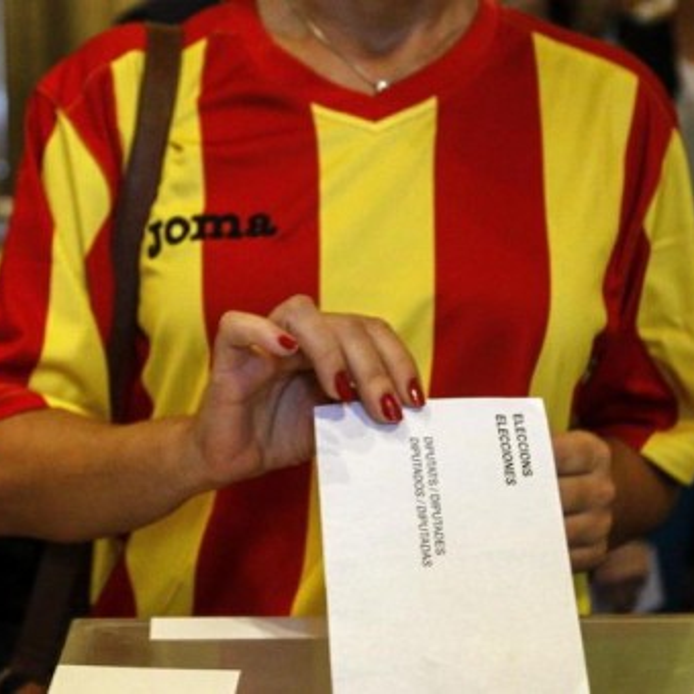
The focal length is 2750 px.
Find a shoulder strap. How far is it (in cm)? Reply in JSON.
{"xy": [137, 203], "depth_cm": 179.7}
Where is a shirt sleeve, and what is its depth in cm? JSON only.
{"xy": [50, 264], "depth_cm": 179.7}
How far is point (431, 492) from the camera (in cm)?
149.6
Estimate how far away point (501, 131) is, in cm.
181.9
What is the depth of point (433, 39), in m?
1.839
